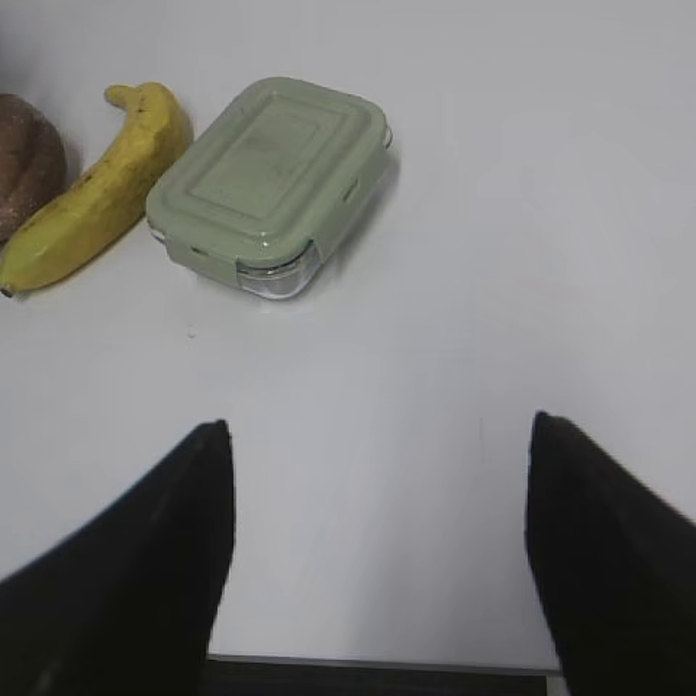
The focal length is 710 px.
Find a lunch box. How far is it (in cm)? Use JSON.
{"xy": [274, 181], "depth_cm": 39.2}
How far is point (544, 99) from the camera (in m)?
0.508
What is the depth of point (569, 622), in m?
0.101
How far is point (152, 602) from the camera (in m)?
0.082
